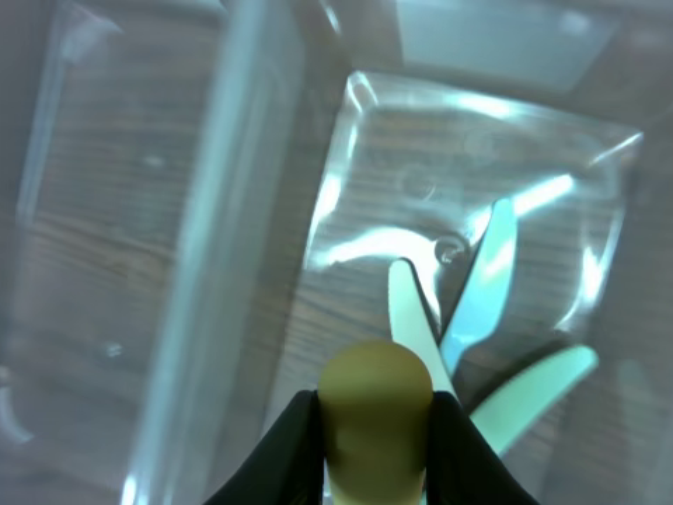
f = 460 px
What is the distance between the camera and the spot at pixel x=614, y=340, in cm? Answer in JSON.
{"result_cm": 22.5}

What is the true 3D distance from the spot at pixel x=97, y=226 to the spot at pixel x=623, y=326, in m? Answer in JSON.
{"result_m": 0.310}

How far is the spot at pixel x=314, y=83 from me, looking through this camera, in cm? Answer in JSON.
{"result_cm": 25.7}

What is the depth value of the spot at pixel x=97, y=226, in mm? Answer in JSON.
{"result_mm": 294}

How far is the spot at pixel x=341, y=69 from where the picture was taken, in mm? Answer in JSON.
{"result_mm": 252}

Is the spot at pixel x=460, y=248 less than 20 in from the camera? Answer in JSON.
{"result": true}

